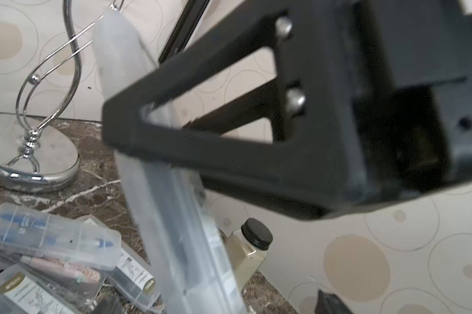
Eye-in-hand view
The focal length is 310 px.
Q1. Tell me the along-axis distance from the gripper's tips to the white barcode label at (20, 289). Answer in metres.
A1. 0.120 m

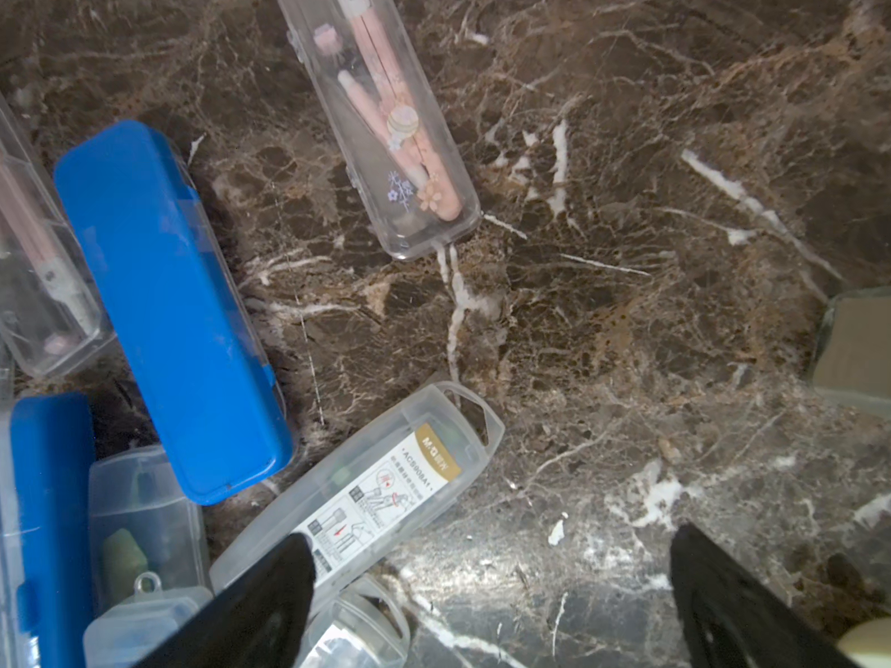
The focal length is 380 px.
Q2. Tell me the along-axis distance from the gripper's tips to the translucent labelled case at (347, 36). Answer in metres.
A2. 0.134 m

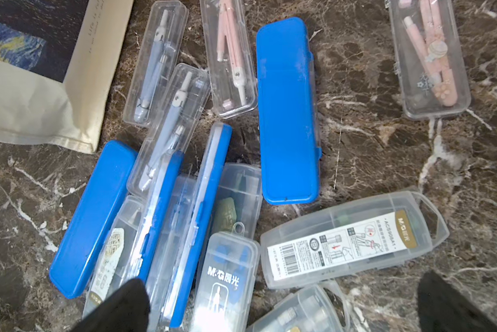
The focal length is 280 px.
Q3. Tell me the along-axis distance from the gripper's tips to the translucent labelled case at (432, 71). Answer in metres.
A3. 0.147 m

